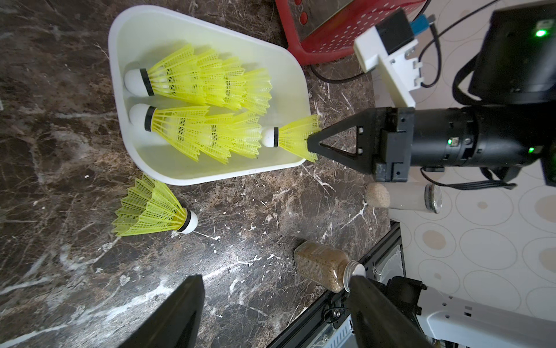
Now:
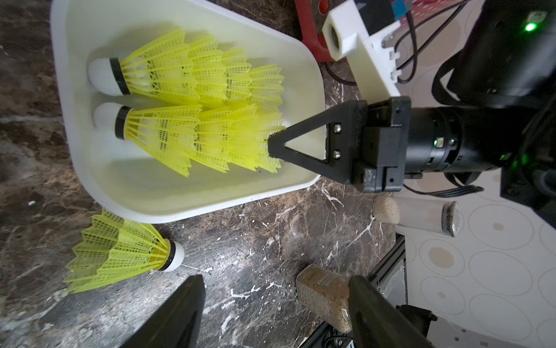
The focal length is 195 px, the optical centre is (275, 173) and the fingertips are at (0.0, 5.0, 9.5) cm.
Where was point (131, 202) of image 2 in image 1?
[160, 170]
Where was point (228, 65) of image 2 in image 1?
[227, 70]
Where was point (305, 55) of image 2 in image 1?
[290, 60]
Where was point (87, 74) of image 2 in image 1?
[123, 81]
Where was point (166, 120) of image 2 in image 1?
[183, 119]
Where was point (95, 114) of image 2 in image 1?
[130, 112]
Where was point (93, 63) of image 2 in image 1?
[128, 73]
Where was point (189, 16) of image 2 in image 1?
[196, 34]
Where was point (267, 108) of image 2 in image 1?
[259, 103]
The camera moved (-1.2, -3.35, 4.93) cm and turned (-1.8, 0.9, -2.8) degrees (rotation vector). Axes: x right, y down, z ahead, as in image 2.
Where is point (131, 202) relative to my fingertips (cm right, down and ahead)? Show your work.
Match in image 1: (160, 170)
Lens distortion: small
With the camera's turn undone = (160, 170) rotated by (1.8, -0.9, 2.8) degrees = (156, 158)
Disparity in y = 158 − 202 = -44 px
Pixels from centre = 158 − 173 = -15 px
Depth = (focal length × move down − pixels from centre × move ahead) / disparity = (195 × (-3.35) − (-15) × 4.93) / (-44) = (-653.25 − (-73.95)) / (-44) = -579.3 / (-44) = 13.2 cm
Right of the camera ≈ -9.8 cm
Down from the camera ≈ 1.8 cm
From the fingertips = (right, down, depth) − fingertips = (-9.8, 1.8, 13.2) − (0.0, 5.0, 9.5) = (-9.8, -3.2, 3.7) cm
Would closing now pinch that exact spot? no
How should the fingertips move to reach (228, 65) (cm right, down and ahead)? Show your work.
Match in image 1: (227, 70)
Lens distortion: small
With the camera's turn undone = (227, 70) rotated by (1.8, -0.9, 2.8) degrees = (228, 59)
Disparity in y = 59 − 65 = -6 px, too small to triangulate
Depth ≈ 18.5 cm
Right of the camera ≈ -4.4 cm
Down from the camera ≈ -9.6 cm
From the fingertips = (right, down, depth) − fingertips = (-4.4, -9.6, 18.5) − (0.0, 5.0, 9.5) = (-4.4, -14.6, 9.0) cm
Would closing now pinch that exact spot? no
